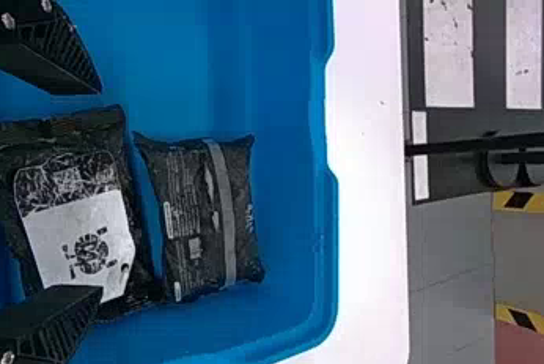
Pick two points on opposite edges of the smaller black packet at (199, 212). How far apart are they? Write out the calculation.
Real size ≈ 10.1 cm
Edge pixels: (194, 139), (206, 291)
Size in pixels = √((206 - 194)² + (291 - 139)²) = 152 px
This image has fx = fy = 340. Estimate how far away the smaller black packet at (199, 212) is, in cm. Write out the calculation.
Depth = focal length × real size / size in pixels = 340 × 10.1 / 152 = 22.6 cm
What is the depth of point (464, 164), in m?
1.738
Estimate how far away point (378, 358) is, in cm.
37.8
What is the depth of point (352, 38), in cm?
34.3
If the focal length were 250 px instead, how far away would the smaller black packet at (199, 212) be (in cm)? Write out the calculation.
Depth = focal length × real size / size in pixels = 250 × 10.1 / 152 = 16.6 cm
